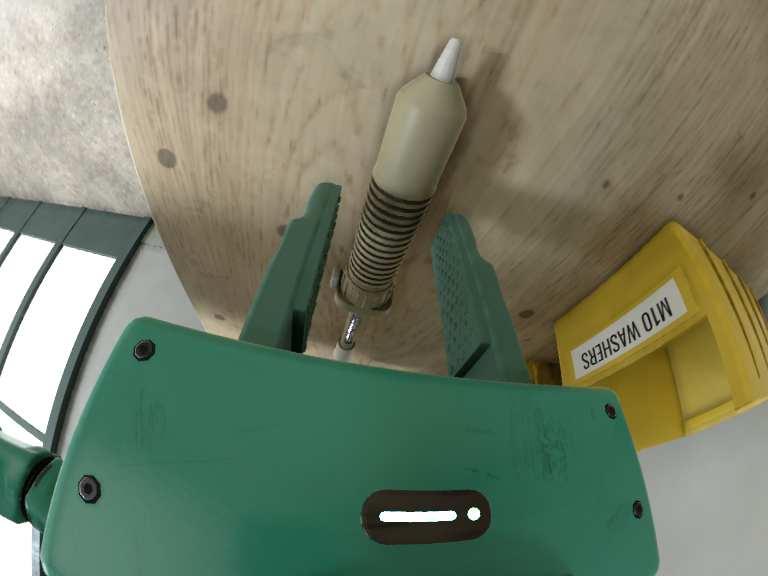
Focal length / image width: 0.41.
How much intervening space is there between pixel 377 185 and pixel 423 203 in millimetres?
21

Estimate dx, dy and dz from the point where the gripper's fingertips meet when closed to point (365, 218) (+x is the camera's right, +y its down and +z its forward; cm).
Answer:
(-1.1, 0.5, 0.0)

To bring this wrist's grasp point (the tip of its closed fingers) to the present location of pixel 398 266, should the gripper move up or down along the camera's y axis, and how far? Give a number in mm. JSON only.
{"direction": "down", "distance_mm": 26}

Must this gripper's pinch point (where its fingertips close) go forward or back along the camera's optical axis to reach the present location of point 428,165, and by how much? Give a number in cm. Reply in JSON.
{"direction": "back", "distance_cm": 3.1}

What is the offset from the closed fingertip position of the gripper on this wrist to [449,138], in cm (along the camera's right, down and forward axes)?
(2.1, -1.6, -3.9)

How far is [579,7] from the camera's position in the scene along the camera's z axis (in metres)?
0.066

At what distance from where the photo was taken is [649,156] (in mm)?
111

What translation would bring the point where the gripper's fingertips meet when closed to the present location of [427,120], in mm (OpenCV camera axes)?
(12, -19, -47)

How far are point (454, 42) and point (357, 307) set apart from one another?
0.150 m

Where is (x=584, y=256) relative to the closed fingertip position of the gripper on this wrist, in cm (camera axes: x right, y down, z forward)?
(13.2, 1.6, 3.8)

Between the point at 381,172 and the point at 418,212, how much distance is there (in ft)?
0.079

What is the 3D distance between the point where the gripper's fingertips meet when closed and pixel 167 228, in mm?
164

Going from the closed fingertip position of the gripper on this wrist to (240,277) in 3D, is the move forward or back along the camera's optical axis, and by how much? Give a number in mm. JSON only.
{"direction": "forward", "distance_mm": 86}

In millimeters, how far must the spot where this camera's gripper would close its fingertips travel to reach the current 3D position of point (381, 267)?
33

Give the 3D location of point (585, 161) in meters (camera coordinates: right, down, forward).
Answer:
(0.100, -0.063, 0.124)

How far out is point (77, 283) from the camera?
3.555 feet

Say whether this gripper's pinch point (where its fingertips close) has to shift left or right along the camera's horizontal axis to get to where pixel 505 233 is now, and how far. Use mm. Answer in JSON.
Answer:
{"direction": "right", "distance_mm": 69}

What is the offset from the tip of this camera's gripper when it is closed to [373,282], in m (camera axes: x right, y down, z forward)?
(-0.008, 0.034, 0.029)

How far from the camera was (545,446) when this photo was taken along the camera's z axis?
0.046 m

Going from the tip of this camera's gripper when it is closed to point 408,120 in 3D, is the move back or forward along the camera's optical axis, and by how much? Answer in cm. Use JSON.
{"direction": "back", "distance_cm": 4.4}
